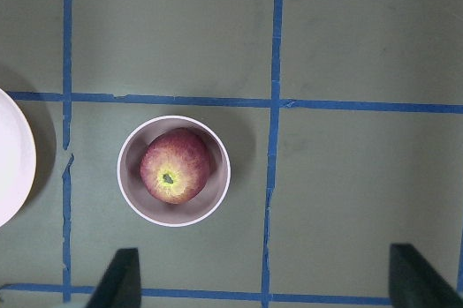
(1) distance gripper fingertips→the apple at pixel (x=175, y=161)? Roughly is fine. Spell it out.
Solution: Eleven inches.
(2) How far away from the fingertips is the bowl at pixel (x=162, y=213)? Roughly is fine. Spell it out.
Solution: Twelve inches.
